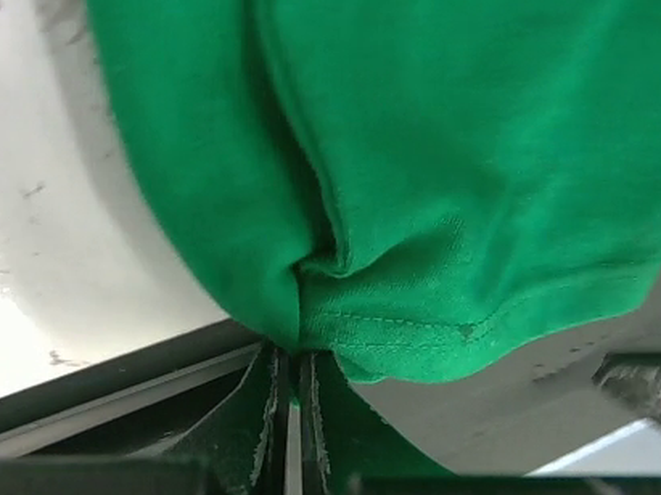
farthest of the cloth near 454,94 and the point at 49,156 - The cloth near 454,94.
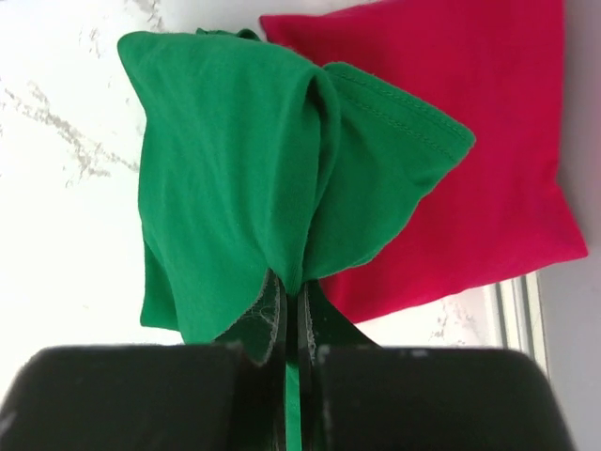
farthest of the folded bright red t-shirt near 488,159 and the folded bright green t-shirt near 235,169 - The folded bright red t-shirt.
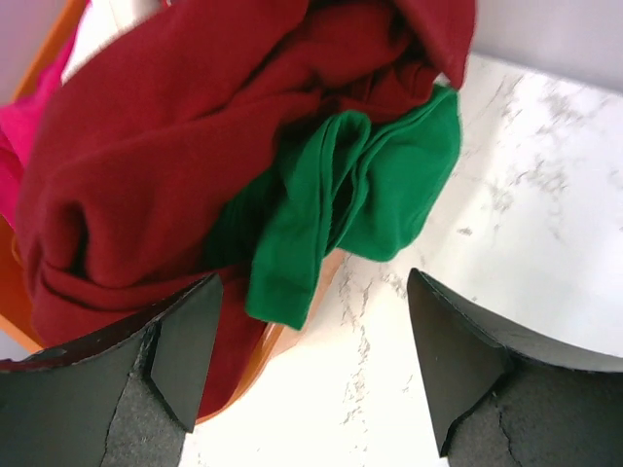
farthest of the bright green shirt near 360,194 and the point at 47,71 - The point at 47,71.
